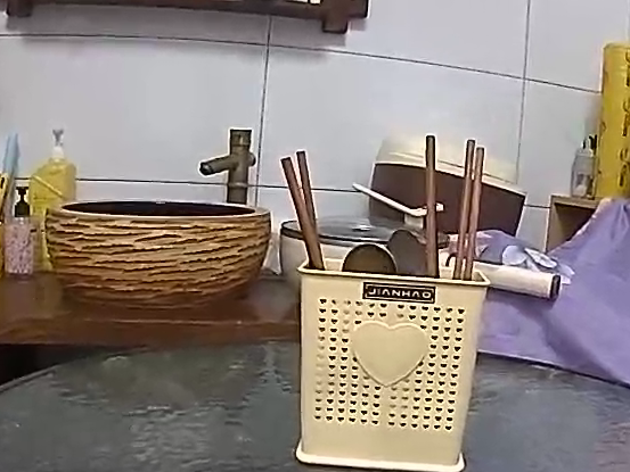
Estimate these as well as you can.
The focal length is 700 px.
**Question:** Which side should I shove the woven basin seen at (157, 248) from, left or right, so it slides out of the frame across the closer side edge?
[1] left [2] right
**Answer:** 2

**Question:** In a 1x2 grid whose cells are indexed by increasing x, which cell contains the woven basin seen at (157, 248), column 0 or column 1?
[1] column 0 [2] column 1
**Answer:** 1

